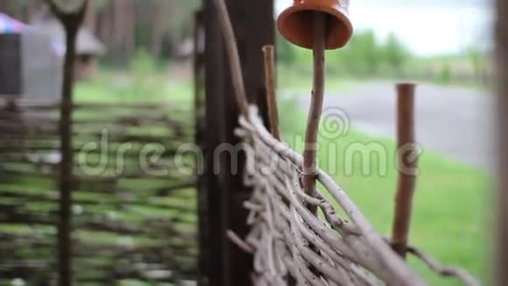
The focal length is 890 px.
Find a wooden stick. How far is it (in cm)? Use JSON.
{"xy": [315, 103], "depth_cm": 167.4}
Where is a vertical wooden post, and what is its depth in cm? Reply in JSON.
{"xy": [405, 168], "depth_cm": 153.0}
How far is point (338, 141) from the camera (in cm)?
218.7
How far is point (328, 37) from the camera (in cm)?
165.9
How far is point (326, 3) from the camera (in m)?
1.58
